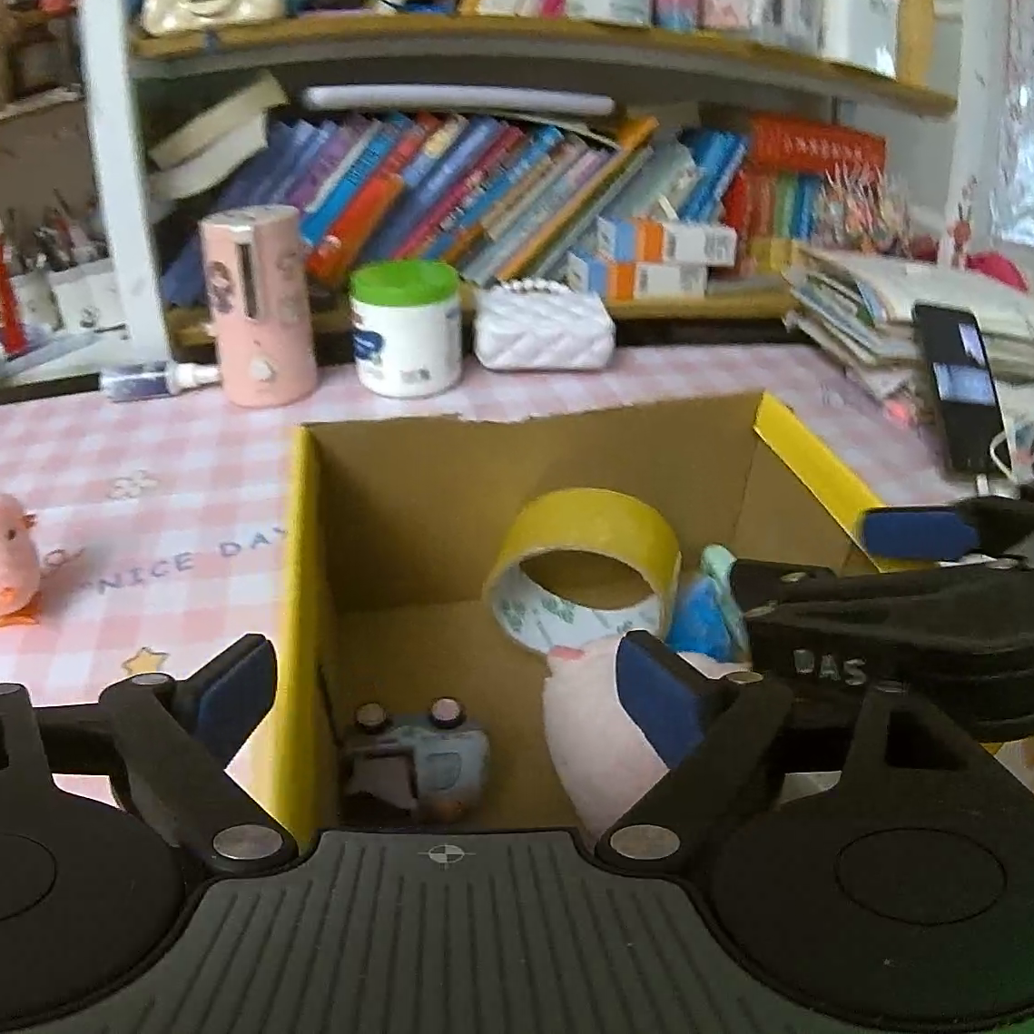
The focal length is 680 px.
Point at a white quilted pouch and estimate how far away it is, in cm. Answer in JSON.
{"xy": [543, 327], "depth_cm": 58.7}
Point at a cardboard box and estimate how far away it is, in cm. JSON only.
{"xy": [357, 490], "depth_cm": 32.1}
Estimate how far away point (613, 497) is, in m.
0.311
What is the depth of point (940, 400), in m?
0.453
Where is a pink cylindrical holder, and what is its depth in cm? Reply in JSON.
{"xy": [257, 304], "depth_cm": 51.6}
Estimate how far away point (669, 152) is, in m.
0.661
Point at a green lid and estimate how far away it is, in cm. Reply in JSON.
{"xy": [405, 282], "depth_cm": 54.3}
